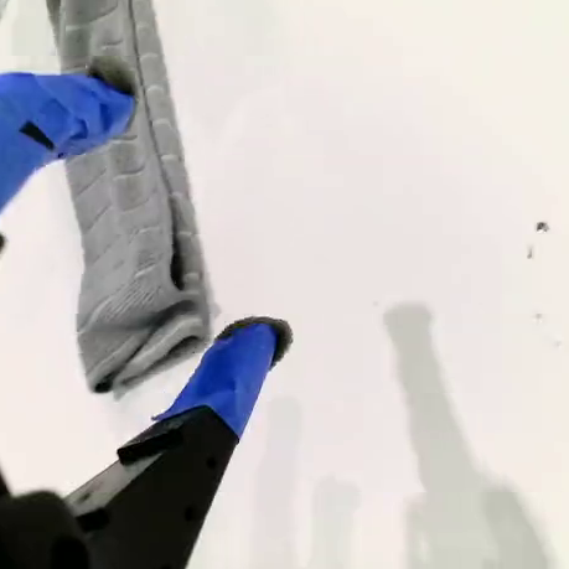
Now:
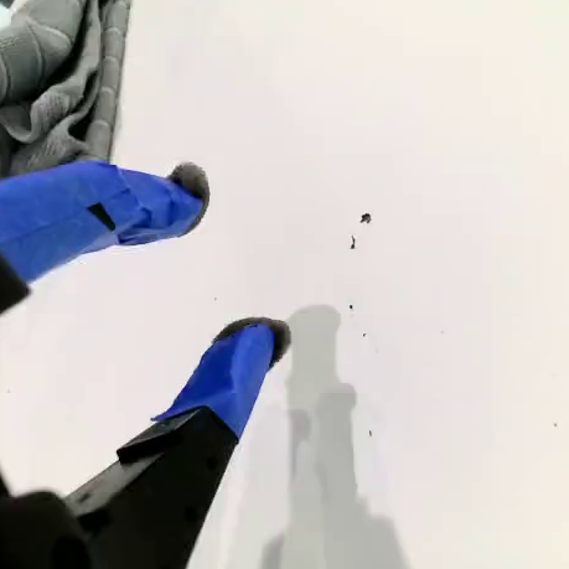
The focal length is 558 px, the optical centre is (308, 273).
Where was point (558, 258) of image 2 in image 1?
out of view
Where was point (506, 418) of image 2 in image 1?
out of view
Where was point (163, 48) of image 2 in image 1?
[259, 44]
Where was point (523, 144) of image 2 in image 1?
out of view
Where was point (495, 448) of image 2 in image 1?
out of view
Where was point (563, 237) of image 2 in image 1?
out of view
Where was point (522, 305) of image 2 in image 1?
out of view
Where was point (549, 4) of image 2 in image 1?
out of view
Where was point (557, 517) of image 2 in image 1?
out of view
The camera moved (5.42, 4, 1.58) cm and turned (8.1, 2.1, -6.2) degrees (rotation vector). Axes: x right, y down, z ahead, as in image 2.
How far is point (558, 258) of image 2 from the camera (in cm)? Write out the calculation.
Match in image 1: out of view, so can't triangulate
Depth ≈ 13.0 cm
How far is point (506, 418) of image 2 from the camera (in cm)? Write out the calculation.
Match in image 1: out of view, so can't triangulate
Depth ≈ 12.5 cm
